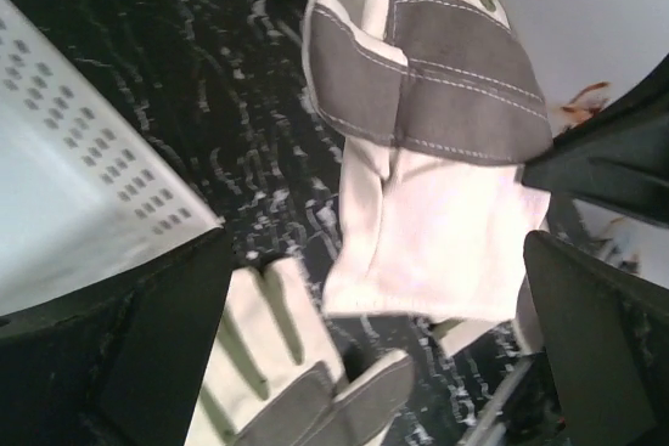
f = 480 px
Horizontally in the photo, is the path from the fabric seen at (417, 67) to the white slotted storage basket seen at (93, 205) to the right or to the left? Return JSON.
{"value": "left"}
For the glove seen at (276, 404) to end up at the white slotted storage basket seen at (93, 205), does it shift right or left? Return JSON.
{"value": "left"}
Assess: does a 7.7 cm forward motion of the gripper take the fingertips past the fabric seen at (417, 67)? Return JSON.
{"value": false}
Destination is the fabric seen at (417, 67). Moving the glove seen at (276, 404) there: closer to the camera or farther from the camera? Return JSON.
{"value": "closer"}
